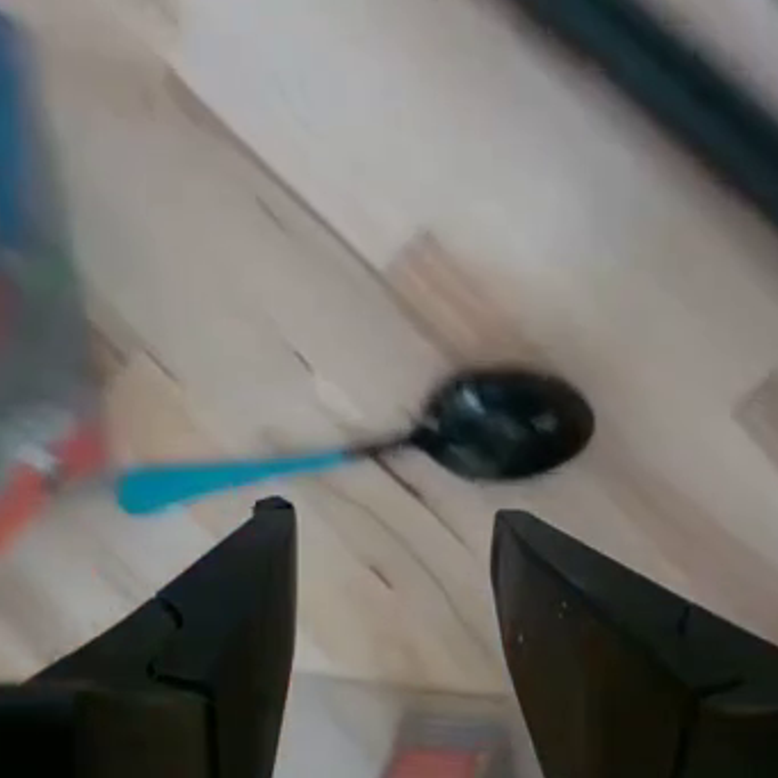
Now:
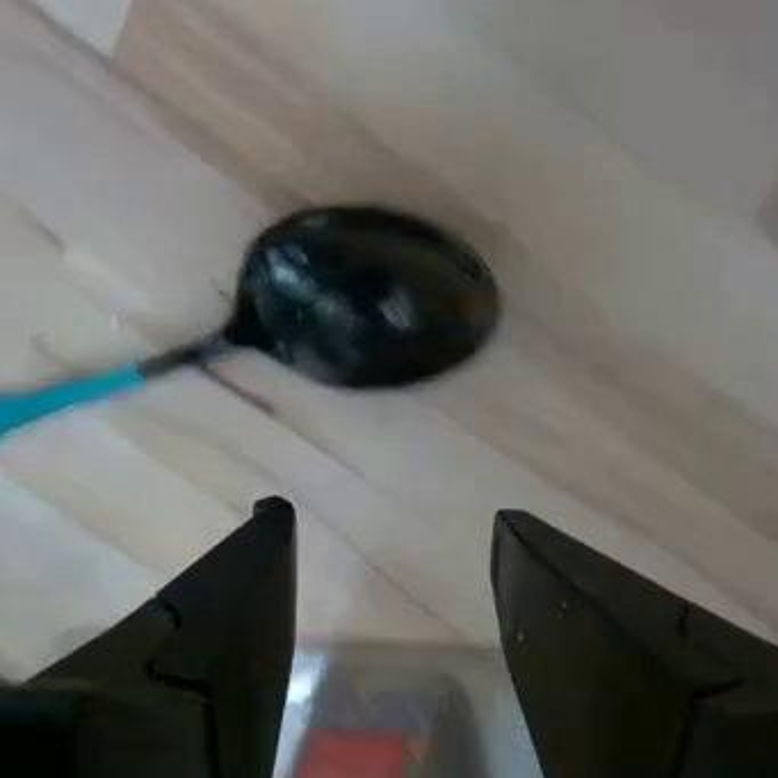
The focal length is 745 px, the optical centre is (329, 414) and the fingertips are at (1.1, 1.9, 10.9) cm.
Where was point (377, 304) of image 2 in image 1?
[531, 418]
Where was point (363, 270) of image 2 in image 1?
[520, 399]
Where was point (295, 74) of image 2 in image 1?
[481, 294]
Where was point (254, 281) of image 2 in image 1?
[445, 403]
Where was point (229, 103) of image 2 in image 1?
[442, 306]
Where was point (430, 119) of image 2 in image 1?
[556, 330]
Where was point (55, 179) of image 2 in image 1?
[321, 331]
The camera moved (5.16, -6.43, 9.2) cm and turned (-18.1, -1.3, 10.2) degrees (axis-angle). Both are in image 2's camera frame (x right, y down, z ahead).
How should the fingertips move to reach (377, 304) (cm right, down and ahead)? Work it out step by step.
Same point in image 1: (531, 418)
Lens distortion: small
With the camera's turn undone = (531, 418) rotated by (18.1, 1.3, -10.2) degrees = (537, 134)
Disparity in y = 134 - 304 = -170 px
Pixels from centre = 134 - 414 = -280 px
Depth = (focal length * move down - pixels from centre * move ahead) / disparity = (745 * (-6.43) - (-280) * 9.2) / (-170) = (-4790.35 - (-2576)) / (-170) = -2214.35 / (-170) = 13.0 cm
Right of the camera = (x - centre x) * depth / focal length = (377 - 329) * 13.0 / 745 = 0.8 cm
Down from the camera = (y - centre y) * depth / focal length = (304 - 414) * 13.0 / 745 = -1.9 cm
Offset = (right, down, depth) - fingertips = (0.8, -1.9, 13.0) - (1.1, 1.9, 10.9) = (-0.3, -3.8, 2.1) cm
If I closed now, would that point be between the fingertips? no
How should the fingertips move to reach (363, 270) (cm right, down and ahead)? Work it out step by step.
Same point in image 1: (520, 399)
Lens distortion: small
With the camera's turn undone = (520, 399) rotated by (18.1, 1.3, -10.2) degrees = (523, 115)
Disparity in x = 523 - 363 = 160 px
Pixels from centre = 523 - 329 = 194 px
Depth = (focal length * move right - pixels from centre * move ahead) / disparity = (745 * 5.16 - 194 * 9.2) / 160 = (3844.2 - 1784.8) / 160 = 2059.4 / 160 = 12.9 cm
Right of the camera = (x - centre x) * depth / focal length = (363 - 329) * 12.9 / 745 = 0.6 cm
Down from the camera = (y - centre y) * depth / focal length = (270 - 414) * 12.9 / 745 = -2.5 cm
Offset = (right, down, depth) - fingertips = (0.6, -2.5, 12.9) - (1.1, 1.9, 10.9) = (-0.5, -4.4, 2.0) cm
If I closed now, would that point be between the fingertips? no
